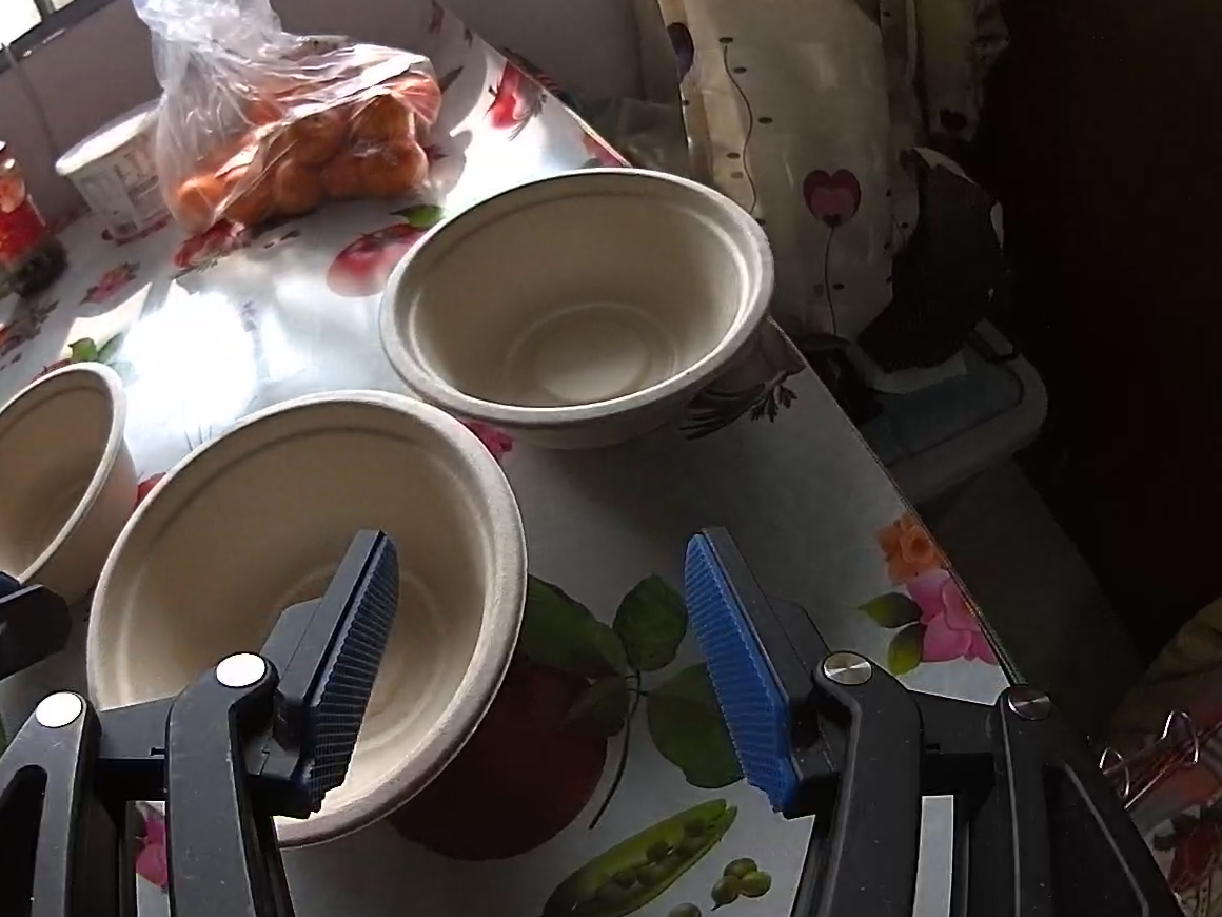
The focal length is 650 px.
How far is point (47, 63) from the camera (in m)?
0.498
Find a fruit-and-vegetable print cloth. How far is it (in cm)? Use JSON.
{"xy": [593, 869], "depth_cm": 12.7}
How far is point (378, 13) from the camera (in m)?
0.566
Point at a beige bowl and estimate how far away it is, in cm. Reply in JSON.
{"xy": [570, 308], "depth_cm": 26.4}
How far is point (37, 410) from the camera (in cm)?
25.0
